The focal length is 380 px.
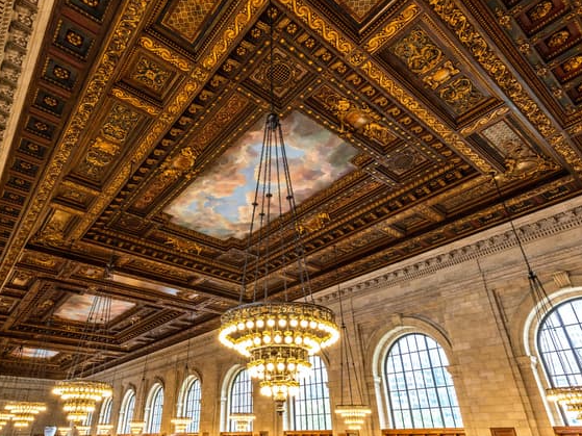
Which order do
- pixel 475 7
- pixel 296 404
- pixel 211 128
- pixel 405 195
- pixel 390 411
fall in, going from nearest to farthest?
pixel 475 7 < pixel 211 128 < pixel 405 195 < pixel 390 411 < pixel 296 404

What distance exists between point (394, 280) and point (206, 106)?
8314 mm

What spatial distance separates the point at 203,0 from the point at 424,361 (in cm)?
1041

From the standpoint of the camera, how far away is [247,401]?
616 inches

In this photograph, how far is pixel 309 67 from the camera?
563cm

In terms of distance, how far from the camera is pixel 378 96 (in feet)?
20.7

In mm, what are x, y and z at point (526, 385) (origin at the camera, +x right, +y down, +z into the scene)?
(5175, 3744, 8882)

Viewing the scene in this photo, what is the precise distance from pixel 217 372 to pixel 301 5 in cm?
1606

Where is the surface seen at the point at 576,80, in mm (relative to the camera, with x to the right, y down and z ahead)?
(4442, -2157, 6451)

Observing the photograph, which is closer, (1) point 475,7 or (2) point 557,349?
(1) point 475,7

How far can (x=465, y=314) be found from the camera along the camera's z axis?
33.2 feet

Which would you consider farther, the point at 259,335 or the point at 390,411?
the point at 390,411

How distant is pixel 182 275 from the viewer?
38.4 ft

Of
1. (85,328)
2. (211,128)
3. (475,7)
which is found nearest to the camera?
(475,7)

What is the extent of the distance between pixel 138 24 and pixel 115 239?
6.29 m

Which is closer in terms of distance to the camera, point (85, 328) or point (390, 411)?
point (390, 411)

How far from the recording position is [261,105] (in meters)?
6.19

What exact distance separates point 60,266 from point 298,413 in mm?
9313

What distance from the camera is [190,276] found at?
11.8 metres

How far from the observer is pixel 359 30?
5.24 meters

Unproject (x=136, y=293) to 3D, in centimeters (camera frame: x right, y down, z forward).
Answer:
(-544, 267, 1264)

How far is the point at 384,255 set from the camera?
1119 cm

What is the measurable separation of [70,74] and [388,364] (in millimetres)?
10993
